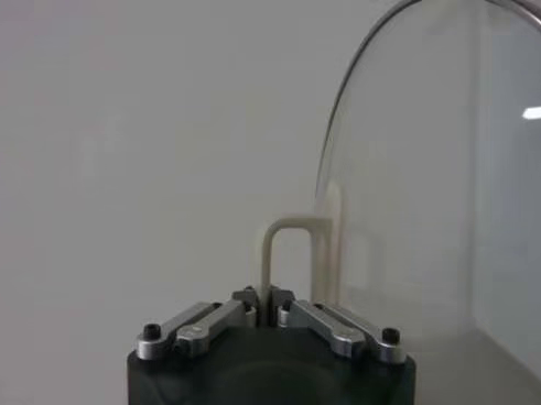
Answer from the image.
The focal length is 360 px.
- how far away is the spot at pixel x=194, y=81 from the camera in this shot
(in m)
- 0.591 m.
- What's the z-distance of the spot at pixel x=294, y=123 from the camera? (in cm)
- 59.0 cm.
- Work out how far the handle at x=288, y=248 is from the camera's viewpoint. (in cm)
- 61.9 cm.
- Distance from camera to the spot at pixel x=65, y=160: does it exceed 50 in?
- No.
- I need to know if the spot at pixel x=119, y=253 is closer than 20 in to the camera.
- No.
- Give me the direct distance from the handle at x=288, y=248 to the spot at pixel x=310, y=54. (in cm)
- 31.5 cm.
